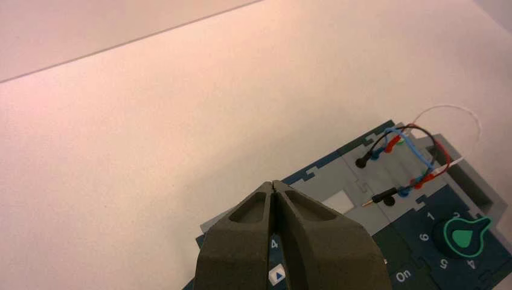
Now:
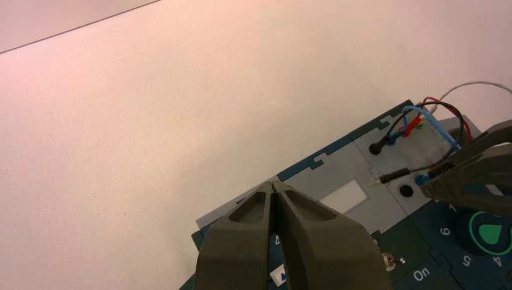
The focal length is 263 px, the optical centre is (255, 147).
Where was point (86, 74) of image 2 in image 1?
[100, 94]
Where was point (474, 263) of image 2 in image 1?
[450, 266]
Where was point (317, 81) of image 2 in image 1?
[310, 103]
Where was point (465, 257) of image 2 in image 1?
[442, 260]
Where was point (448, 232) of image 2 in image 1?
[427, 238]
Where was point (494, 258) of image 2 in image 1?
[468, 262]
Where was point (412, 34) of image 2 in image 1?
[396, 62]
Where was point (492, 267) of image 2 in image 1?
[466, 270]
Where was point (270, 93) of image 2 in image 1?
[267, 114]
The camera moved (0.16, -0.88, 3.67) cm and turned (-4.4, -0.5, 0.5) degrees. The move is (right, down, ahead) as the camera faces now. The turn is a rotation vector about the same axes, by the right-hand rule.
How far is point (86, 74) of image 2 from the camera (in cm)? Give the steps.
Match in image 1: (100, 94)
Lens distortion: small
With the camera's turn undone = (100, 94) rotated by (4.4, 0.5, -0.5) degrees = (100, 74)
Parallax in x = 100 - 86 = 14 px
Pixels from centre = 100 - 255 = -155 px
Depth = (focal length * move right - pixels from centre * move ahead) / parallax = (263 * 0.16 - (-155) * 3.67) / 14 = (42.08 - (-568.85)) / 14 = 610.93 / 14 = 43.6 cm
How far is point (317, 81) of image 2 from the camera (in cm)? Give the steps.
Match in image 1: (310, 103)
Lens distortion: small
With the camera's turn undone = (310, 103) rotated by (4.4, 0.5, -0.5) degrees = (313, 81)
Parallax in x = 313 - 317 = -4 px, too small to triangulate
Depth by eye ≈ 43.8 cm
